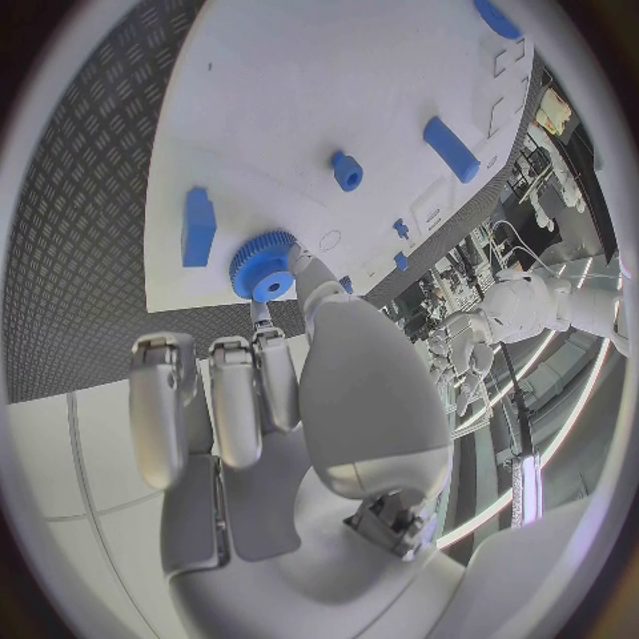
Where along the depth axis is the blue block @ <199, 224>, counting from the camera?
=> 6.2 centimetres.
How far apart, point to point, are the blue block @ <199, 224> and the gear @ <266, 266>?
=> 6.5 centimetres.
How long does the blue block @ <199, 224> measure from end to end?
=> 3.3 centimetres.
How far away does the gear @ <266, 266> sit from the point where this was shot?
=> 12.5 centimetres.
